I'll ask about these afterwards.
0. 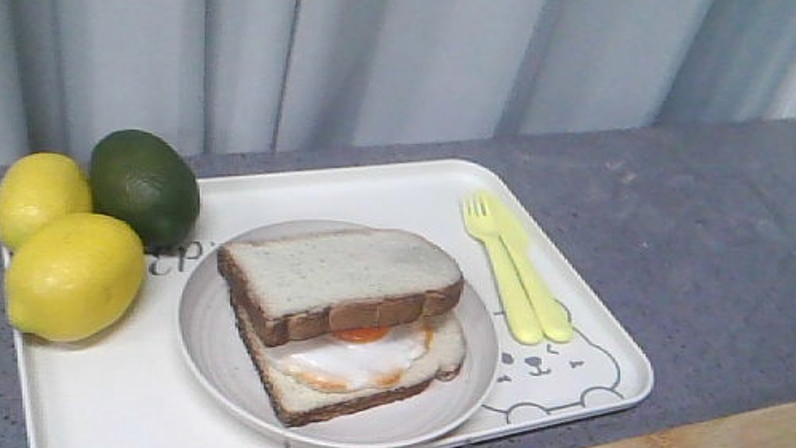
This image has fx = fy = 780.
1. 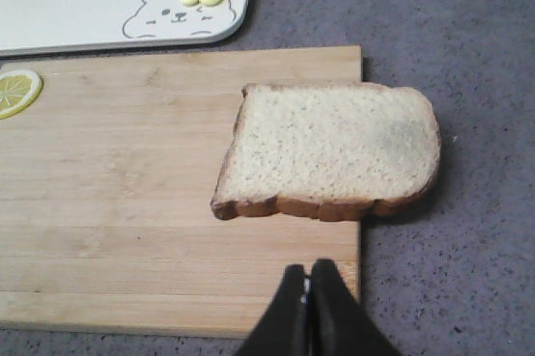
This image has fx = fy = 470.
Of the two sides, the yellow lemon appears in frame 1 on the left.
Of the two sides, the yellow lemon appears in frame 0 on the left.
